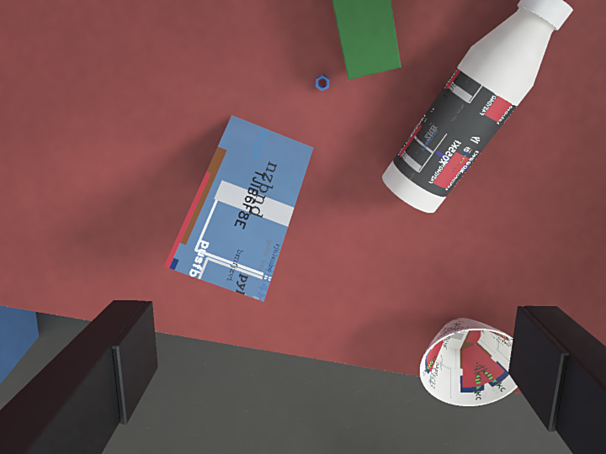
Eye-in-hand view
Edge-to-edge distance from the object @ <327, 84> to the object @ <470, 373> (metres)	0.222
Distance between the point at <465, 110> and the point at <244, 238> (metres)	0.171
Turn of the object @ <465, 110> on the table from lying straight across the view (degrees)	61
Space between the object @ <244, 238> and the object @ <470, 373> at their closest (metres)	0.157
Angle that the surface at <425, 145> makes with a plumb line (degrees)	46
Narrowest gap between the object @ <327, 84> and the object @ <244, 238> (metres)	0.045
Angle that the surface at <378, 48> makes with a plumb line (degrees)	90
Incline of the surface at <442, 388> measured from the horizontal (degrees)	63
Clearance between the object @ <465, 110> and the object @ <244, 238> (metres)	0.058
